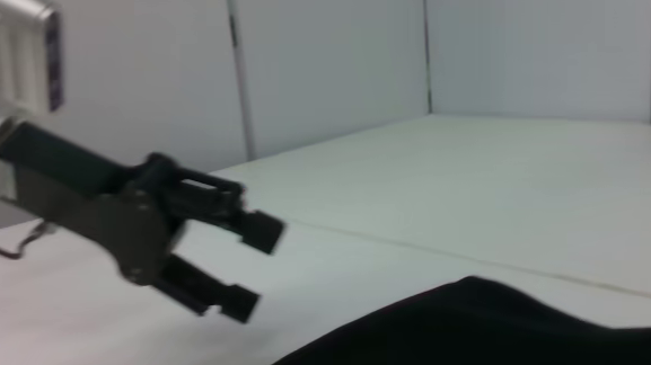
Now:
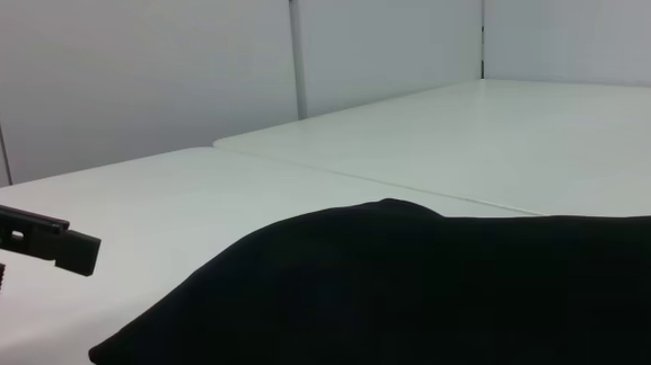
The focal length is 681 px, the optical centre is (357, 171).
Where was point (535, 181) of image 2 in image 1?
[470, 222]
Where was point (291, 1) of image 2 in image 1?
[235, 46]
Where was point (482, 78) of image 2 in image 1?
[429, 112]
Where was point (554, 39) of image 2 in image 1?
[495, 74]
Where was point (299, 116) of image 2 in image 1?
[248, 158]
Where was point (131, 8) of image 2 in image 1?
[72, 61]
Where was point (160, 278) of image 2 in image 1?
[92, 343]
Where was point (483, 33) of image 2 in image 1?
[428, 69]
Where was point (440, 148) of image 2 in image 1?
[383, 188]
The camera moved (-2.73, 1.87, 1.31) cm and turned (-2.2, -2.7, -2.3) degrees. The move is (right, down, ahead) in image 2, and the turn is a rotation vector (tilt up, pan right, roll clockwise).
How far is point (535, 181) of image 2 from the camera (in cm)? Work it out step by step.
Match in image 1: (470, 222)
Lens distortion: small
With the camera's turn undone = (470, 222) rotated by (2.2, 2.7, 2.3) degrees = (501, 201)
Parallax in x = 501 - 535 = -34 px
Pixels from centre = 501 - 357 = 144 px
Depth = (focal length · move right - pixels from centre · move ahead) / parallax = (681 · (-2.73) - 144 · 1.31) / (-34) = (-1859.13 - 188.64) / (-34) = -2047.77 / (-34) = 60.2 cm
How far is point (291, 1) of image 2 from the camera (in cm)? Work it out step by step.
Match in image 1: (235, 46)
Lens distortion: small
With the camera's turn undone = (235, 46) rotated by (2.2, 2.7, 2.3) degrees = (273, 16)
Parallax in x = 273 - 291 = -18 px
Pixels from centre = 273 - 357 = -84 px
Depth = (focal length · move right - pixels from centre · move ahead) / parallax = (681 · (-2.73) - (-84) · 1.31) / (-18) = (-1859.13 - (-110.04)) / (-18) = -1749.09 / (-18) = 97.2 cm
